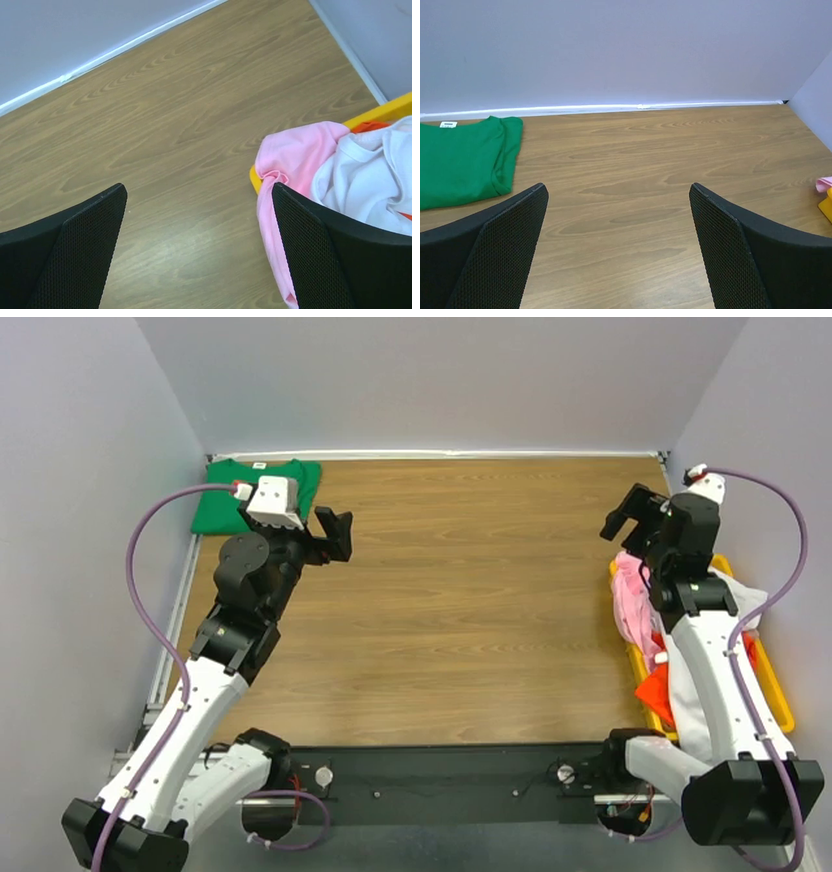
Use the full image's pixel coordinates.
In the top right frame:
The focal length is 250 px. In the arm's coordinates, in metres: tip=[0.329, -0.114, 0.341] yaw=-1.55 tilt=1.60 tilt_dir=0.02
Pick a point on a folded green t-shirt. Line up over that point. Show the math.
Folded green t-shirt: pixel (460, 164)
Going straight down, the gripper lands at: (588, 305)
Offset right in the picture ≈ -0.264 m
Offset up in the picture ≈ 0.218 m
Picture right, in the arm's axes = (cos(yaw), sin(yaw)) = (cos(-1.55), sin(-1.55)) = (0.021, -1.000)
Picture up, in the arm's axes = (-sin(yaw), cos(yaw)) = (1.000, 0.021)
Move = offset right × picture right + offset up × picture up = -0.264 × (0.021, -1.000) + 0.218 × (1.000, 0.021) = (0.212, 0.269) m
New position = tip + move = (0.329, -0.114) + (0.212, 0.269) = (0.541, 0.155) m
Length of the move = √(0.212² + 0.269²) = 0.342 m
Lined up already (within 0.02 m)? 0.342 ≥ 0.02, so no
